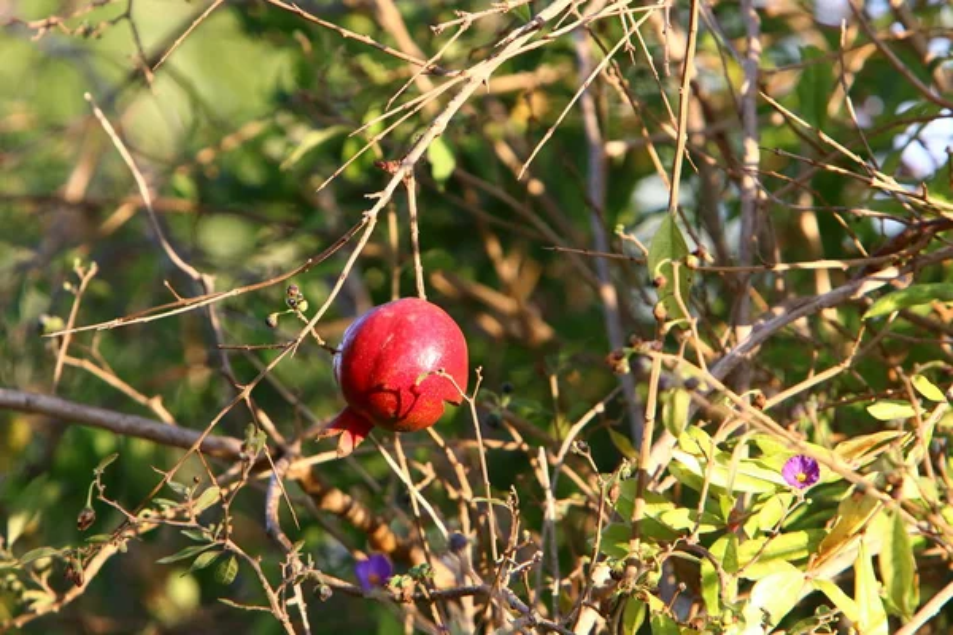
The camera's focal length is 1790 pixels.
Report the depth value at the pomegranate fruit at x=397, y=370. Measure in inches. 37.2 inches
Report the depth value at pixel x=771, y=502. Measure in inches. 37.9 inches
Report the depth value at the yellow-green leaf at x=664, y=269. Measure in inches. 37.6 inches
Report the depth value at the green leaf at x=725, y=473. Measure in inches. 37.4 inches
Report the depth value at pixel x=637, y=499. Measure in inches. 37.1 inches
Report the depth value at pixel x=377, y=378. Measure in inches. 37.3 inches
